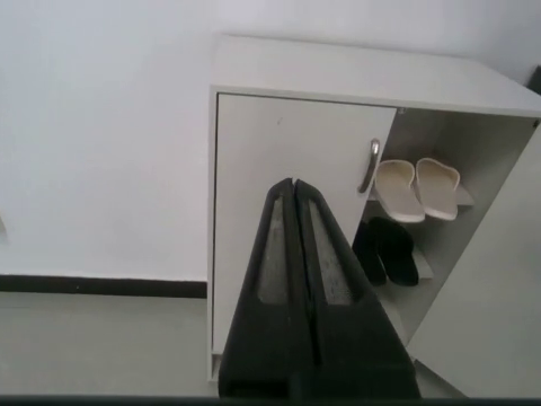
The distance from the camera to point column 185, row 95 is 0.72 metres.
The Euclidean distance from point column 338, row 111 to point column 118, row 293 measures 0.84 metres.
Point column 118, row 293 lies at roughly 1.02 metres from the camera.
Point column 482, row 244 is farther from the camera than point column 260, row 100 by 0.20 metres.
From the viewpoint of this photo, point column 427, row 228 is 0.83 metres away.
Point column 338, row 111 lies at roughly 0.47 metres from the camera.
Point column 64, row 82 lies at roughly 0.69 metres from the camera.
